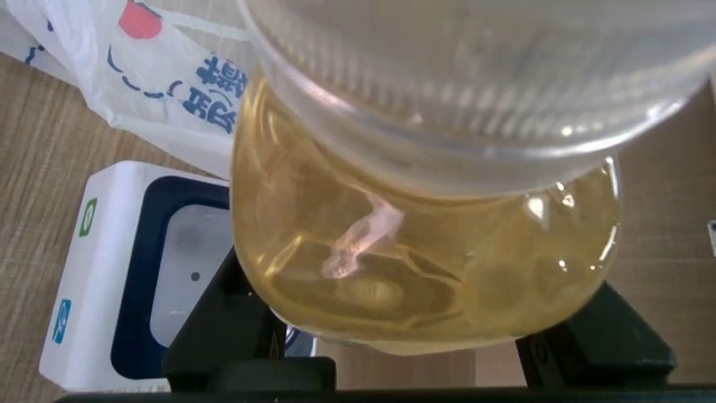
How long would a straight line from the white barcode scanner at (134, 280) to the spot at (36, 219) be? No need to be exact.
73 mm
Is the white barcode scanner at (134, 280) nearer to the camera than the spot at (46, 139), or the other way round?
the white barcode scanner at (134, 280)
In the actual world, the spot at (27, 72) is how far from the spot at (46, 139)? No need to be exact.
35 mm
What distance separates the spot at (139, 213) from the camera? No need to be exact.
157 mm
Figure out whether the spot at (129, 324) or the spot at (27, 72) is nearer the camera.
the spot at (129, 324)
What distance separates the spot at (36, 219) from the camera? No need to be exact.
175 mm
